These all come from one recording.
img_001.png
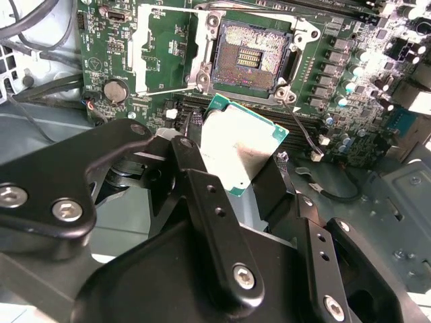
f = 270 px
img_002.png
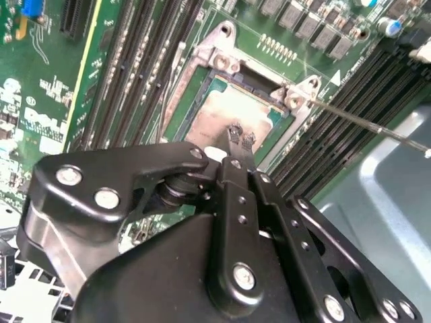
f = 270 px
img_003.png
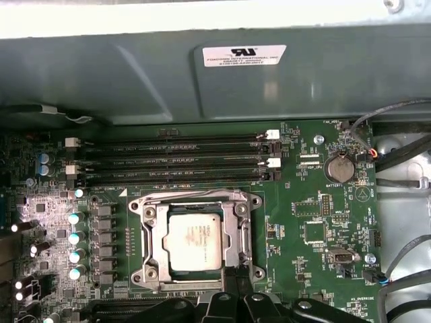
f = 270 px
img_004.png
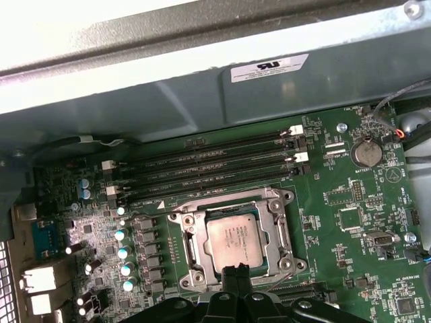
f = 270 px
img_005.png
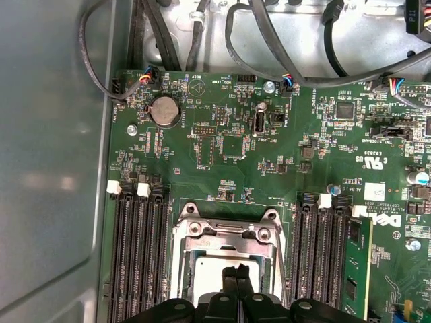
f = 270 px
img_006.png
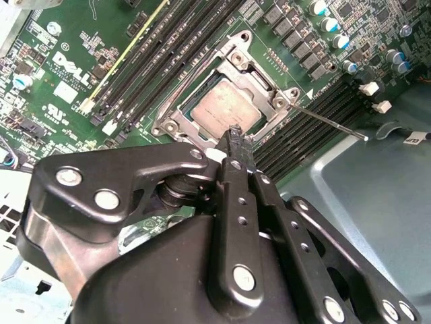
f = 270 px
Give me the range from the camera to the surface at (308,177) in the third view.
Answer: ~0.209 meters
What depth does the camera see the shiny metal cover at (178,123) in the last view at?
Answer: ~0.201 meters
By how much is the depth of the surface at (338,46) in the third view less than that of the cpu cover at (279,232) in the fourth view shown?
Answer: 0.111 meters
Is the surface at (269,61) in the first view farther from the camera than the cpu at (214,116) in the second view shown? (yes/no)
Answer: yes
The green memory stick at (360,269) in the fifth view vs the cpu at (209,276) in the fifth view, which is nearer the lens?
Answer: the green memory stick
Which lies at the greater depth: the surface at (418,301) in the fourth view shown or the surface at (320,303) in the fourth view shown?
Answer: the surface at (418,301) in the fourth view shown
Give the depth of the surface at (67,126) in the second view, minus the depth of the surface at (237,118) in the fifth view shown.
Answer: -0.057 meters
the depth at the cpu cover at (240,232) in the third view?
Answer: ~0.200 meters
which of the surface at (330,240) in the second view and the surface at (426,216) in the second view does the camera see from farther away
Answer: the surface at (426,216) in the second view
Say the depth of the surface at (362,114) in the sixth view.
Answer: ~0.213 meters
